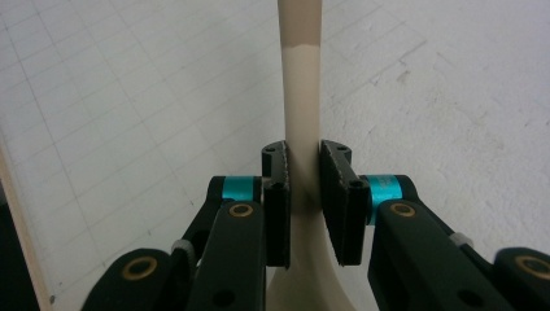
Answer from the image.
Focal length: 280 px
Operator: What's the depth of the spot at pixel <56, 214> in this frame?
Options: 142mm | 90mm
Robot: 142mm
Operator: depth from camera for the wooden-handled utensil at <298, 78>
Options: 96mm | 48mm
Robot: 96mm
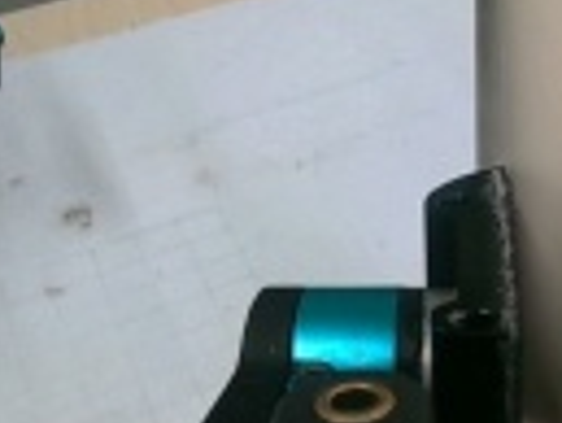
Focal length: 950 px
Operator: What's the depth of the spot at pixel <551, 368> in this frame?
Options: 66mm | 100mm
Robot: 100mm
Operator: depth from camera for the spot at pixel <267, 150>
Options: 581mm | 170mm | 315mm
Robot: 581mm
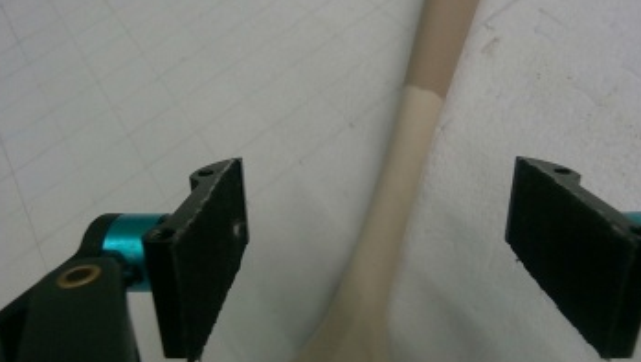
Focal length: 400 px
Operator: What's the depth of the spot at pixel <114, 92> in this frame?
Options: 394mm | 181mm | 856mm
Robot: 181mm
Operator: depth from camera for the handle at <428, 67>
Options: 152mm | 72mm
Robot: 152mm
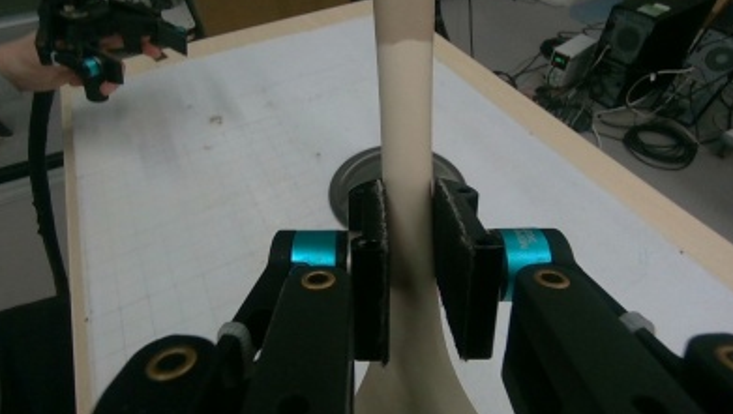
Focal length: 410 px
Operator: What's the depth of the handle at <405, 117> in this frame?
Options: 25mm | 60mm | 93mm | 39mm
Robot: 93mm
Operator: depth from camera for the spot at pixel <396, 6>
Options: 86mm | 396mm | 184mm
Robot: 86mm
